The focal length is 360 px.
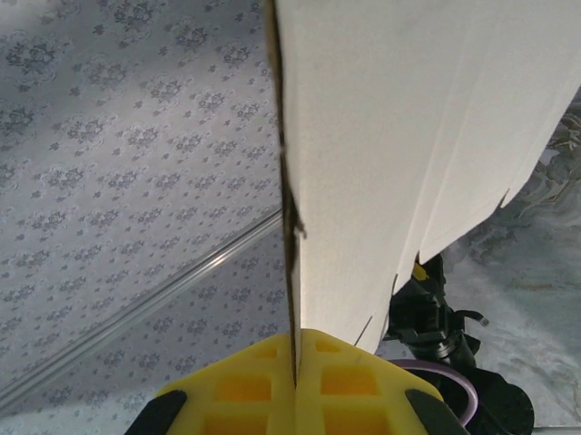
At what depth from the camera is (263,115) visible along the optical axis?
0.714 metres

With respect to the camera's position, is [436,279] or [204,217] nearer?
[436,279]

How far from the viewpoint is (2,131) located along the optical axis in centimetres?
44.3

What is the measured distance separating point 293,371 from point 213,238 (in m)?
0.852

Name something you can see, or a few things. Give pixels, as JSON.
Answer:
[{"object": "sheet", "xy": [408, 118]}]

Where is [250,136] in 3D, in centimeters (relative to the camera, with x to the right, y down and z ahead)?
(-8.6, -16.8, 73.1)

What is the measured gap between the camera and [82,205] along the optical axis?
58.9 cm

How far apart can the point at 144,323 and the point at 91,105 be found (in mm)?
570

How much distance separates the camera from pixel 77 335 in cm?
81.5

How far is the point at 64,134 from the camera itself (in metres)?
0.493

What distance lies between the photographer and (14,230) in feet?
1.780

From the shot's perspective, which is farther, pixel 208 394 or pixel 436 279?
pixel 436 279

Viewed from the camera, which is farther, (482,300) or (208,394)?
(482,300)

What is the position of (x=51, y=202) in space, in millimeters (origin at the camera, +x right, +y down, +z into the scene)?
(-377, -24, 551)

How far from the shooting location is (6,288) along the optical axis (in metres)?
0.605

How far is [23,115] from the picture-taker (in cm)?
44.5

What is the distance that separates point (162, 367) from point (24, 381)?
309 mm
